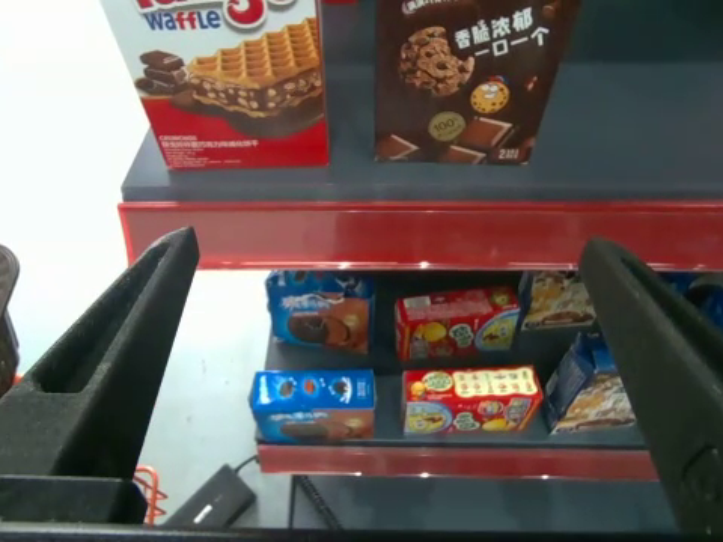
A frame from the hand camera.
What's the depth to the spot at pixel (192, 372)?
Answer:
51.5 inches.
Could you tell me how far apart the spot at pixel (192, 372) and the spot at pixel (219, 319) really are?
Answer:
6.9 inches.
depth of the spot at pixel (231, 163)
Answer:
11.8 inches.
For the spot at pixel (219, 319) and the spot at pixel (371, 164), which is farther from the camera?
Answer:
The spot at pixel (219, 319).
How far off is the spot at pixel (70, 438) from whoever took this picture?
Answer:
2.8 inches.
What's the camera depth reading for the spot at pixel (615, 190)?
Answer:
11.0 inches.
